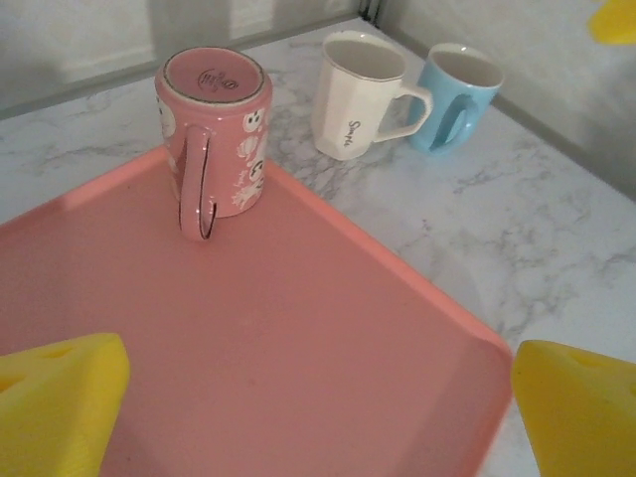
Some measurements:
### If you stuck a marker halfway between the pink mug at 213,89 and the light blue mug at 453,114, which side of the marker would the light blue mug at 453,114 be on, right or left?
right

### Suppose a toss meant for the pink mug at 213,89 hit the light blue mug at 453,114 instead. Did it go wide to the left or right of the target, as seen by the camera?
right

